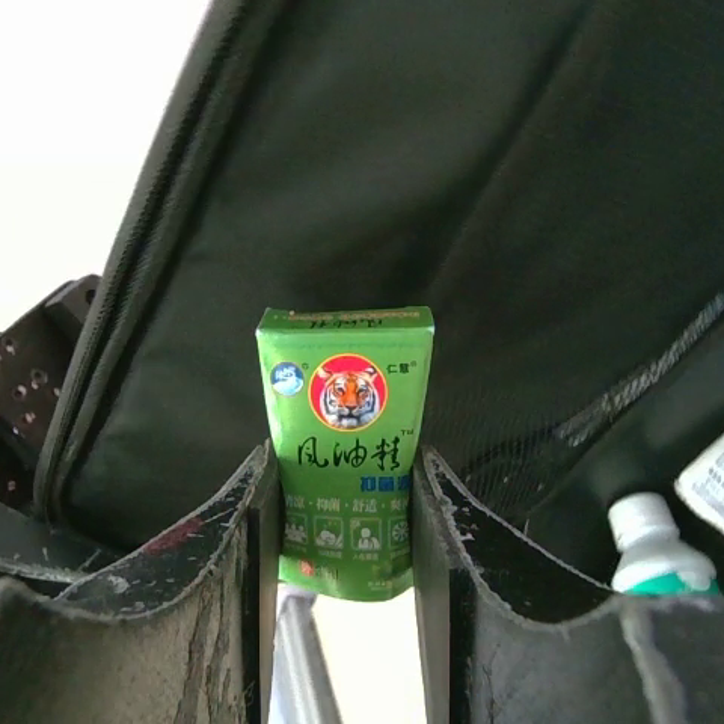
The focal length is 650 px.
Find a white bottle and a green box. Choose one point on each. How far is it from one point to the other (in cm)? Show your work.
White bottle: at (662, 566), depth ≈ 28.4 cm
Green box: at (343, 358), depth ≈ 12.4 cm
Gap in the image plane ≈ 16.1 cm
Depth gap = 28.4 - 12.4 = 16.0 cm
Distance = √(gap in the image plane² + depth gap²) = √(16.1² + 16.0²) = 22.7 cm
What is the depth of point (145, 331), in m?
0.194
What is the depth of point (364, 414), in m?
0.127
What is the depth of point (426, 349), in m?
0.125
